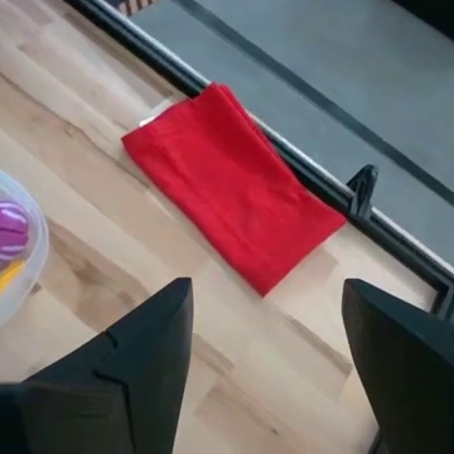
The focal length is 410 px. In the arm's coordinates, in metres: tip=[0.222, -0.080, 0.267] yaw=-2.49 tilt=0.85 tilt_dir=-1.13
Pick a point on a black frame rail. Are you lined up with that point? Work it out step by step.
Black frame rail: at (394, 233)
Going straight down, the gripper lands at: (178, 390)
Gap right in the image ≈ 0.230 m
Gap up in the image ≈ 0.169 m
Image right, in the arm's axes = (cos(yaw), sin(yaw)) = (cos(-2.49), sin(-2.49)) = (-0.795, -0.606)
Image up, in the arm's axes = (-sin(yaw), cos(yaw)) = (0.606, -0.795)
Move = gap right * image right + gap up * image up = 0.230 * (-0.795, -0.606) + 0.169 * (0.606, -0.795) = (-0.080, -0.274) m
New position = tip + move = (0.222, -0.080) + (-0.080, -0.274) = (0.142, -0.354) m
Length of the move = sqrt((-0.080)^2 + (-0.274)^2) = 0.285 m
Lined up (within 0.02 m)? 0.285 >= 0.02, so no
